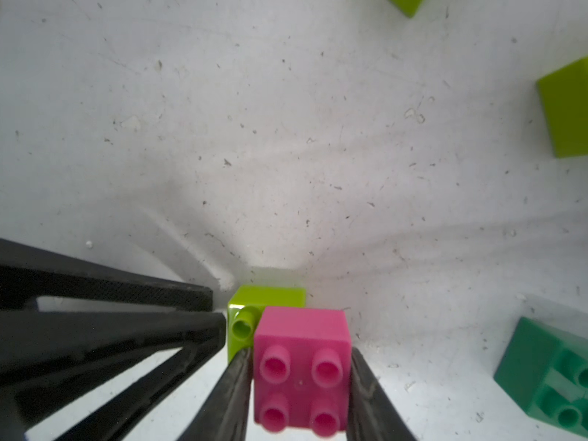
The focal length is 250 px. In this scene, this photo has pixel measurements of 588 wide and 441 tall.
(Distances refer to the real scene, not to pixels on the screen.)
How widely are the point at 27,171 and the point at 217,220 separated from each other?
0.311ft

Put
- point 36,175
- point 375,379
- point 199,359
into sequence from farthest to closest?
1. point 36,175
2. point 199,359
3. point 375,379

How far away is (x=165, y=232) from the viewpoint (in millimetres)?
119

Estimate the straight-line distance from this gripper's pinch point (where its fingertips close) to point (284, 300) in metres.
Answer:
0.022

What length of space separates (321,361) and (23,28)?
0.181 metres

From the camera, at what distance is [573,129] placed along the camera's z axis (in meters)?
0.088

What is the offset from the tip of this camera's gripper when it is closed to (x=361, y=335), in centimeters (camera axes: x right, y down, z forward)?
(2.8, 0.0, 1.9)

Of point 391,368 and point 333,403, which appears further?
point 391,368

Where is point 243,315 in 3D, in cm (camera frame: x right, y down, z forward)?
(-1.9, 3.4, 9.5)

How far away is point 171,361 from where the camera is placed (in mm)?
92

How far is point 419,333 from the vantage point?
11.2cm

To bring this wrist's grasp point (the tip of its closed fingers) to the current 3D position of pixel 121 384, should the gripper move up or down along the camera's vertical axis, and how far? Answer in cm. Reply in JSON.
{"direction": "down", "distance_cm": 2.8}

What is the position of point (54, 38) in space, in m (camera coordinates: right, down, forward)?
(-0.107, -0.076, 0.114)

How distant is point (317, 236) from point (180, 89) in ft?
0.281

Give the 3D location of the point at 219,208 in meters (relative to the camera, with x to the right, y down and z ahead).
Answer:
(-0.034, -0.005, 0.115)

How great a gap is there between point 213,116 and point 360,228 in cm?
8.0

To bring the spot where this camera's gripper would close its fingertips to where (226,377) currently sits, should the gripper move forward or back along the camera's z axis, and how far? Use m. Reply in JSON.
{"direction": "back", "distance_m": 0.017}

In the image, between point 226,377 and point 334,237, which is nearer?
point 226,377

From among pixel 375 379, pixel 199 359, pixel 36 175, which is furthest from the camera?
pixel 36 175

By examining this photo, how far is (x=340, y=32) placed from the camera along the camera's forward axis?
101mm

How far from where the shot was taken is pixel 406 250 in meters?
0.108

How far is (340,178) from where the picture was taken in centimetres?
10.8

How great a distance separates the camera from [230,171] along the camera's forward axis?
0.112 m

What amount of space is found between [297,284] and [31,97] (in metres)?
0.147

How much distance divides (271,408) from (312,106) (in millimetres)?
106

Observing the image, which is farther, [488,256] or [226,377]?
[488,256]

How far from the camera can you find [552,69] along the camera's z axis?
0.095 meters
